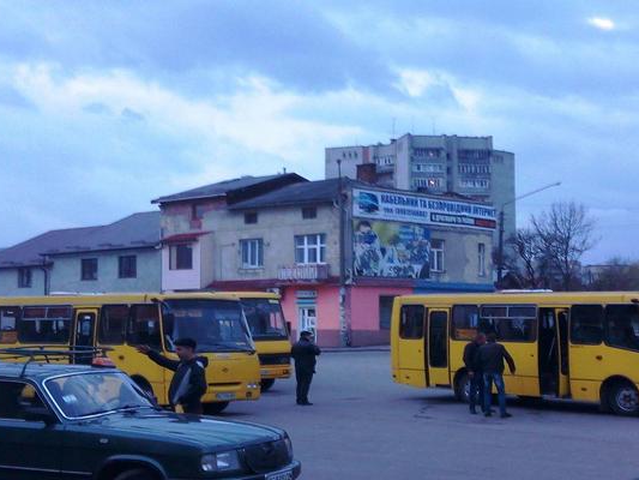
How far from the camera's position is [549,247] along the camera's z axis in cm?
6829

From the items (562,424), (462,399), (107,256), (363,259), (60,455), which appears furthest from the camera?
(107,256)

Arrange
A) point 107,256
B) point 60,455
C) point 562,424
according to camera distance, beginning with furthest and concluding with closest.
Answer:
point 107,256
point 562,424
point 60,455

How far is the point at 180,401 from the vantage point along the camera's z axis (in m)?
11.7

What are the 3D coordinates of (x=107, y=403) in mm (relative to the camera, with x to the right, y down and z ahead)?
(-2050, 1581, 10017)

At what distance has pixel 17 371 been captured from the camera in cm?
1013

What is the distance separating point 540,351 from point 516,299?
124cm

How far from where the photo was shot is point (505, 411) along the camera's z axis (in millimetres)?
20166

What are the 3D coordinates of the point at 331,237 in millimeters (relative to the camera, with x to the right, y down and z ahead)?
(663, -166, 57542)

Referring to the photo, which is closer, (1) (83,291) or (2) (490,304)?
(2) (490,304)

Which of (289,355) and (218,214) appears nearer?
(289,355)

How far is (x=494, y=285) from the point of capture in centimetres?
6707

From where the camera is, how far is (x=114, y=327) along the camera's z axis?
21.1 m

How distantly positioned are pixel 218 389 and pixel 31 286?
57.6 m

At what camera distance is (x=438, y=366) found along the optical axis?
2326 cm

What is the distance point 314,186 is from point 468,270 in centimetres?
1097

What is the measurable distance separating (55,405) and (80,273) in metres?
62.6

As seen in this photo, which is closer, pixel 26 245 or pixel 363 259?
pixel 363 259

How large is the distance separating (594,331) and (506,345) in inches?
80.8

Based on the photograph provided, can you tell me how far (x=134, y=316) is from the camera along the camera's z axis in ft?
67.8

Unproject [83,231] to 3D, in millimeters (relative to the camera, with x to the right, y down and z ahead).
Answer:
(-17454, -665, 76626)

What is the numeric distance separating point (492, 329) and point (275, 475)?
13.7 m

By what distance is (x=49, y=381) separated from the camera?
32.4 feet
